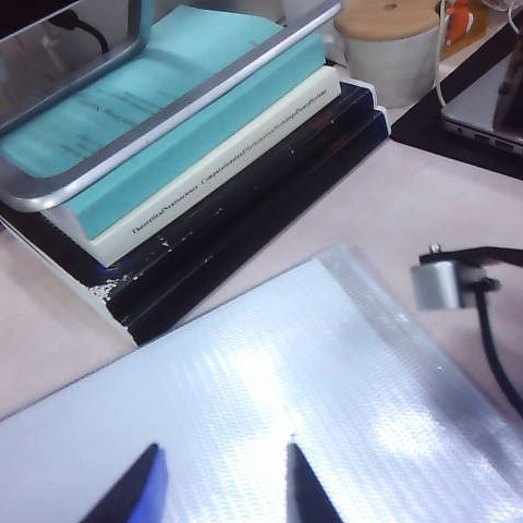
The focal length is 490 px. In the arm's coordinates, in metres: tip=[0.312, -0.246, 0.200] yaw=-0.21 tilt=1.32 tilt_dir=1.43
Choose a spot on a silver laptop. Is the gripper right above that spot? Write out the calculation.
Silver laptop: at (466, 114)
Spot straight below the gripper: below the image
Error right in the image ~ 0.134 m
Error up in the image ~ 0.344 m
Image right, in the arm's axes = (cos(yaw), sin(yaw)) = (cos(-0.21), sin(-0.21)) = (0.978, -0.208)
Image up, in the arm's axes = (-sin(yaw), cos(yaw)) = (0.208, 0.978)
Move = error right * image right + error up * image up = 0.134 * (0.978, -0.208) + 0.344 * (0.208, 0.978) = (0.203, 0.309) m
Target = tip + move = (0.312, -0.246) + (0.203, 0.309) = (0.515, 0.063) m
Distance to move = sqrt(0.203**2 + 0.309**2) = 0.370 m
Lined up (within 0.02 m)? 0.370 >= 0.02, so no
